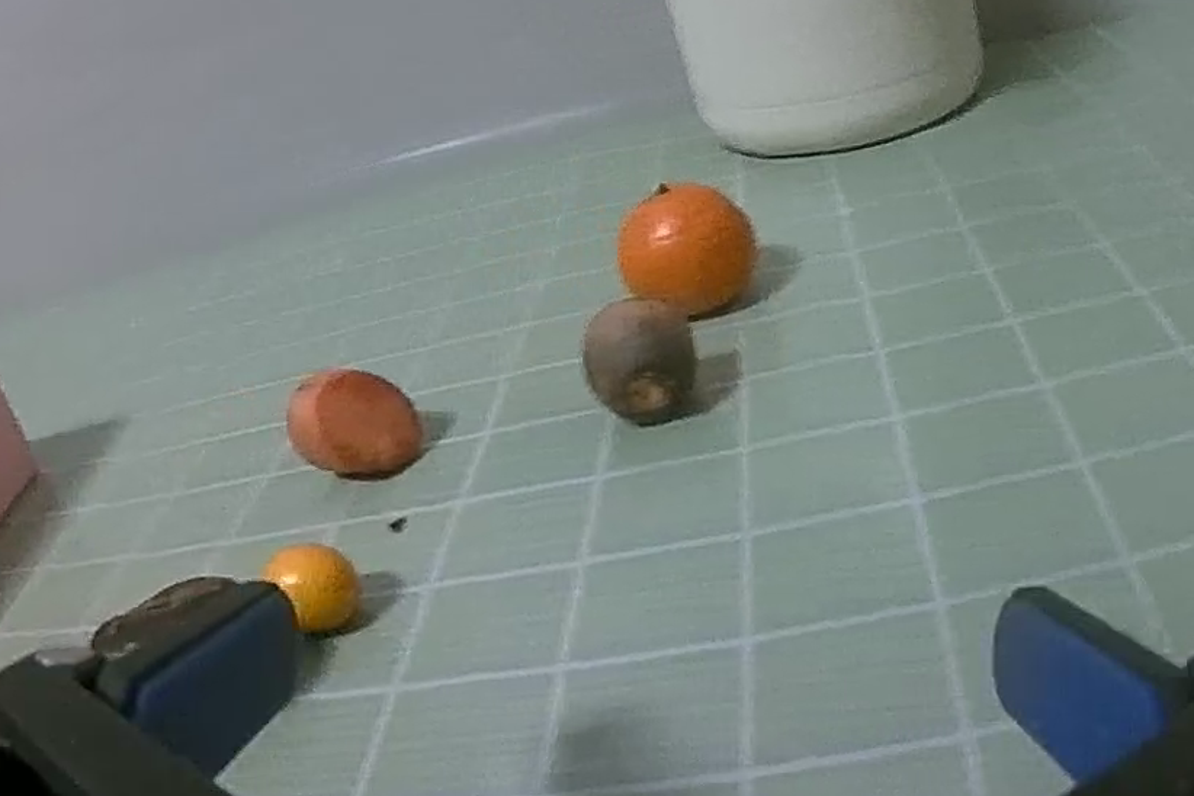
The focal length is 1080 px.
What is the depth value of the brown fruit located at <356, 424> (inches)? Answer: Close to 11.3 inches.
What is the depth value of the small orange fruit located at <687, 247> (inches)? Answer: Close to 12.4 inches.
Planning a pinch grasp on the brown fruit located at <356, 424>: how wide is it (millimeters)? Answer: I'd estimate 37 millimeters.
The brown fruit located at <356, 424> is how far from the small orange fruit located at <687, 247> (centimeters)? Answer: It comes to 10.7 centimeters.
